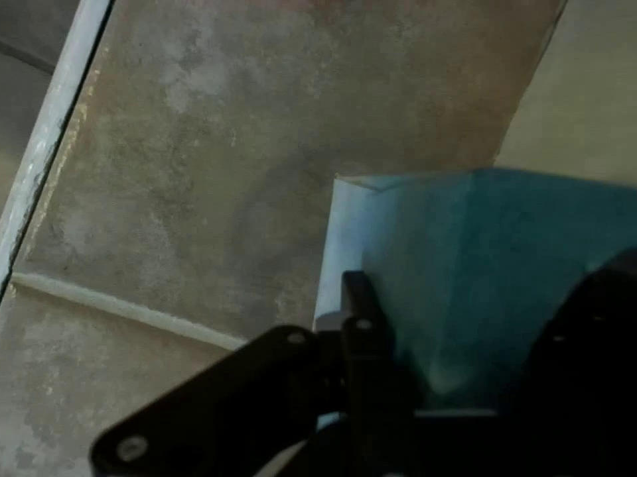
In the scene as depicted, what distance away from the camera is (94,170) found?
0.814 ft

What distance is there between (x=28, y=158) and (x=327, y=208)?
16.8cm

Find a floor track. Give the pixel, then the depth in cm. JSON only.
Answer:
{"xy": [11, 231], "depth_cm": 24.3}

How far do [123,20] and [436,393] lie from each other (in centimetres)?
23.2

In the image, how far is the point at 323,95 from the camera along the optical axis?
28.4 cm

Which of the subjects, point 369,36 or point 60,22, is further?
point 60,22

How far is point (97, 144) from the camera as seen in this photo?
9.69 inches

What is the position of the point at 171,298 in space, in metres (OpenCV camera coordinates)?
(-0.085, 0.035, 0.275)

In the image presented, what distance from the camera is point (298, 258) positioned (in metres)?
0.298

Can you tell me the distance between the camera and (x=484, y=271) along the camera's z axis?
3.98 inches

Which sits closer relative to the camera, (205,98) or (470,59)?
(205,98)

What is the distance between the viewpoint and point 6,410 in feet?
0.836

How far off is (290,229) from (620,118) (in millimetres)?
184

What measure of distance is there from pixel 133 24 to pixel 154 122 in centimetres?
4.9

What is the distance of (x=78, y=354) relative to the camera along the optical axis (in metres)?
0.263

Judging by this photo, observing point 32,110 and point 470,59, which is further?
point 32,110

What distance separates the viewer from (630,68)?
271mm

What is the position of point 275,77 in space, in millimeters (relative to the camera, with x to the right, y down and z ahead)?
(-25, -90, 272)
